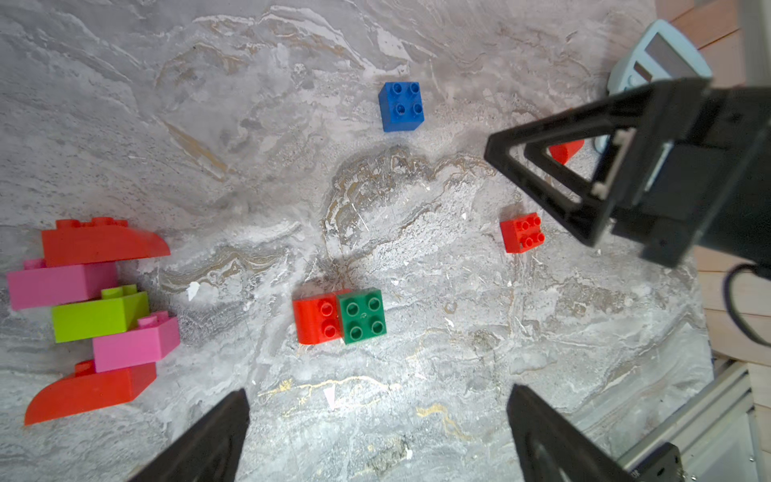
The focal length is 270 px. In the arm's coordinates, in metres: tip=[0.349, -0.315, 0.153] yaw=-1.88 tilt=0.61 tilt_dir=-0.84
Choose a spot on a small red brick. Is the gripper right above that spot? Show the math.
Small red brick: pixel (523, 231)
Spot straight below the gripper: (328, 326)
Gap right in the image ≈ 0.191 m
Gap up in the image ≈ 0.070 m
Image right, in the arm's axes = (cos(yaw), sin(yaw)) = (cos(-1.88), sin(-1.88)) = (-0.304, -0.953)
Image up, in the arm's axes = (-sin(yaw), cos(yaw)) = (0.953, -0.304)
Move = gap right × image right + gap up × image up = 0.191 × (-0.304, -0.953) + 0.070 × (0.953, -0.304) = (0.009, -0.203) m
Target = tip + move = (0.349, -0.315) + (0.009, -0.203) = (0.358, -0.518) m
Distance to move = √(0.009² + (-0.203)²) = 0.203 m
Lined up (within 0.02 m)? 0.203 ≥ 0.02, so no
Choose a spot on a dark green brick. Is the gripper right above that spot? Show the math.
Dark green brick: pixel (362, 315)
Spot straight below the gripper: (328, 326)
Gap right in the image ≈ 0.022 m
Gap up in the image ≈ 0.009 m
Image right, in the arm's axes = (cos(yaw), sin(yaw)) = (cos(-1.88), sin(-1.88)) = (-0.304, -0.953)
Image up, in the arm's axes = (-sin(yaw), cos(yaw)) = (0.953, -0.304)
Move = gap right × image right + gap up × image up = 0.022 × (-0.304, -0.953) + 0.009 × (0.953, -0.304) = (0.002, -0.024) m
Target = tip + move = (0.349, -0.315) + (0.002, -0.024) = (0.351, -0.339) m
Distance to move = √(0.002² + (-0.024)²) = 0.024 m
Lined up (within 0.02 m)? 0.024 ≥ 0.02, so no
